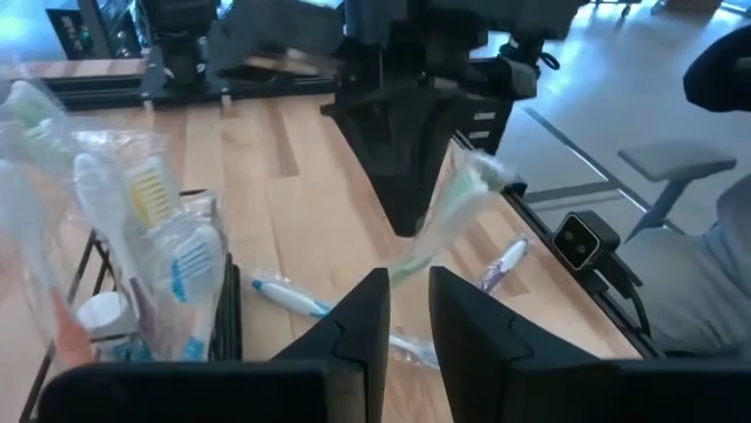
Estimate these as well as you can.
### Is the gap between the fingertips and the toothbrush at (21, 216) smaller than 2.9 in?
no

